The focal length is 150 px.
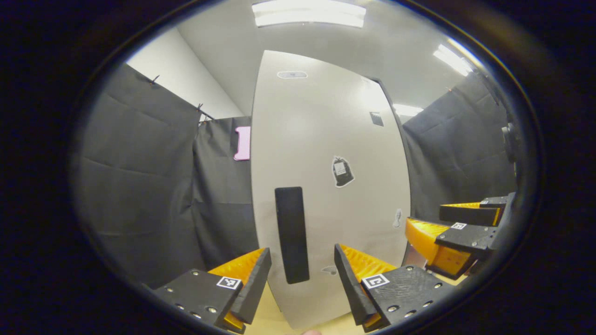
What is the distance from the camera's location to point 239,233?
87.9 cm

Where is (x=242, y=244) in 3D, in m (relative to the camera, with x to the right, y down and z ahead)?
(-0.380, 0.584, 0.859)

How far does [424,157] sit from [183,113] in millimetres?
2135

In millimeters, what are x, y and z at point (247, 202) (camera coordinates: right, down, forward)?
(-348, 255, 963)

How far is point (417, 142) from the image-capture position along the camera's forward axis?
41.46 inches

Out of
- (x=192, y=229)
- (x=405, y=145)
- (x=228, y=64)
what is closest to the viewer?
(x=405, y=145)

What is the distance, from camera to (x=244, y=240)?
87.1 cm

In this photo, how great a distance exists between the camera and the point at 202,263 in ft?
2.333

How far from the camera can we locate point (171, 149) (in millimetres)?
765

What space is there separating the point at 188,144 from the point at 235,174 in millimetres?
502

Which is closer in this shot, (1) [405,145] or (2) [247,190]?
(1) [405,145]

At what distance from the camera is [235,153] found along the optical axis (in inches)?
43.24

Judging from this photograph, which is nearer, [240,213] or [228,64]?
[240,213]

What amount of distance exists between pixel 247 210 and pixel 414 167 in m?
1.433

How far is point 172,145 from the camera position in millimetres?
774

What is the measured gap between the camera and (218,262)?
0.785 meters

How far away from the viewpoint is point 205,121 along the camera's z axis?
113.6 centimetres

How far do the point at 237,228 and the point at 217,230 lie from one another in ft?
0.499

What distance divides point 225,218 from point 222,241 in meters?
0.202

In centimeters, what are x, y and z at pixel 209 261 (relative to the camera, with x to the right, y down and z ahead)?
(-66.2, 78.6, 77.1)

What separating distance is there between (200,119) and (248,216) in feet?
3.804

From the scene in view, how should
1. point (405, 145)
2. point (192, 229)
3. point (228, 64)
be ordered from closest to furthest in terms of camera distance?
point (405, 145) → point (192, 229) → point (228, 64)

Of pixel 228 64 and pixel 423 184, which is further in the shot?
pixel 228 64
